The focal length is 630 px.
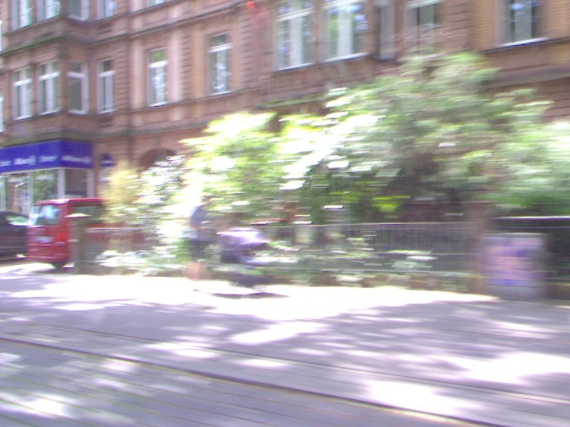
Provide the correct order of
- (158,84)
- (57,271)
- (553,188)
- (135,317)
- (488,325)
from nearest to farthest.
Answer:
(488,325) < (135,317) < (553,188) < (57,271) < (158,84)

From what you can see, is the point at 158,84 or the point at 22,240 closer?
the point at 22,240

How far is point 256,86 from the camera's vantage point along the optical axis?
22.0m

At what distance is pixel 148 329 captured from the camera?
8.62 m

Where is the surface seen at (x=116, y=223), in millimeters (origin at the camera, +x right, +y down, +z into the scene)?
(-4350, 268, 17955)

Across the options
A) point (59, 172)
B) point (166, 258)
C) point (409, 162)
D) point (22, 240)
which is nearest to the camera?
point (409, 162)

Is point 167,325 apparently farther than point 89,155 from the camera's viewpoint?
No

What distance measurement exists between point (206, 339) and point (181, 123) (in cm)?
1807

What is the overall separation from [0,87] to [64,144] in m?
9.52

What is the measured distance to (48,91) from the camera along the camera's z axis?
2964cm

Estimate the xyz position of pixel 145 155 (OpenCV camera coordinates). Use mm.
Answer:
(-5376, -2239, 26707)

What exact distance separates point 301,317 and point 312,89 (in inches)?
427

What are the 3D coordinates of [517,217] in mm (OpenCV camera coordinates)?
(3822, 56, 9890)

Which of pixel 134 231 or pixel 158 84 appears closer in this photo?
pixel 134 231

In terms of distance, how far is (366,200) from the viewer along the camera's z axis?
13.4 metres

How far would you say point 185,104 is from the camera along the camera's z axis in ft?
81.4

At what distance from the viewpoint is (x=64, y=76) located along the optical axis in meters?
27.8

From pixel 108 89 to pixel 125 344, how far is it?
900 inches

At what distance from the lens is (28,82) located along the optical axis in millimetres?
30037

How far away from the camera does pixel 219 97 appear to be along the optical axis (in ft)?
76.9

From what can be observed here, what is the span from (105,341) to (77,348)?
0.34 m

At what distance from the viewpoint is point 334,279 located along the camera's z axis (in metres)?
12.1

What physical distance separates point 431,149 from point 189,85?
49.6 feet
